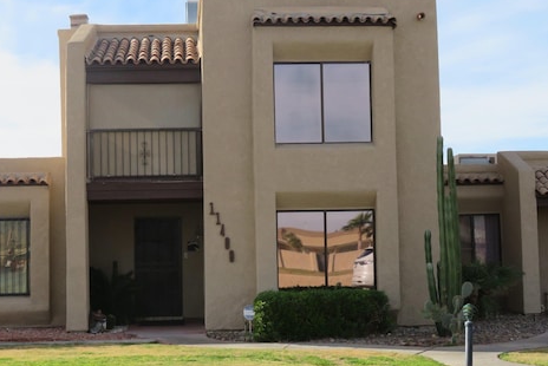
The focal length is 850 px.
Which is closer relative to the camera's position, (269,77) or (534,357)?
(534,357)

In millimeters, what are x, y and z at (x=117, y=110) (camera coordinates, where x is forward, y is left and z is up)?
(18797, 3470, 1612)

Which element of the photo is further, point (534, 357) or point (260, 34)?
point (260, 34)

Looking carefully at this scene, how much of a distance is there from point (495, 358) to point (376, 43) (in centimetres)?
745

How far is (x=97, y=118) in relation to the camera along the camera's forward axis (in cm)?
1875

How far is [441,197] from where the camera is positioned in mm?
16211

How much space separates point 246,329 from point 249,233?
2058 millimetres

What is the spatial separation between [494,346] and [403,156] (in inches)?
192

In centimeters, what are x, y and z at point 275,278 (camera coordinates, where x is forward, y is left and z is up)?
(1764, -4, -197)

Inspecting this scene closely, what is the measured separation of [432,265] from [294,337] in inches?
120

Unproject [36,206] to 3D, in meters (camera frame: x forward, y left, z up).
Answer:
(18.74, 5.29, -0.51)

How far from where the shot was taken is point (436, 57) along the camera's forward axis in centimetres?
1884

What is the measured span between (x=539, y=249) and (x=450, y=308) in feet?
20.5

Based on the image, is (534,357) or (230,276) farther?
(230,276)

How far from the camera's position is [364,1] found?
62.0 feet

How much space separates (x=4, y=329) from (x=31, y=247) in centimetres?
189

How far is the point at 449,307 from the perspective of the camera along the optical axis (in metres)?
16.2

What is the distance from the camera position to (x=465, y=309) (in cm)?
1315

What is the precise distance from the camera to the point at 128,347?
1540cm

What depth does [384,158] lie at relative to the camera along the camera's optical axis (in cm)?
1802

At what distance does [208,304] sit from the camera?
58.5ft
